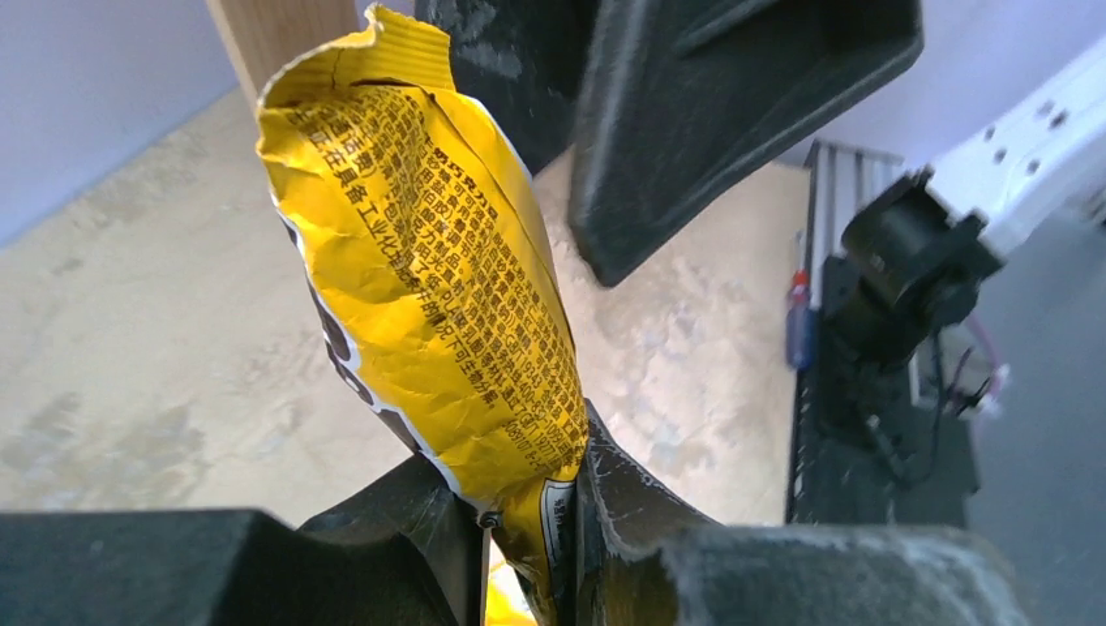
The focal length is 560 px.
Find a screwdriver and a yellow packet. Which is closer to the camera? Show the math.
Screwdriver: pixel (800, 320), depth ≈ 47.3 cm
Yellow packet: pixel (404, 201), depth ≈ 6.7 cm
Depths: 6.7 < 47.3
Answer: yellow packet
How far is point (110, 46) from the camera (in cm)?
57.3
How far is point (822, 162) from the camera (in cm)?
63.8
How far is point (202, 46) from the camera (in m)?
0.668
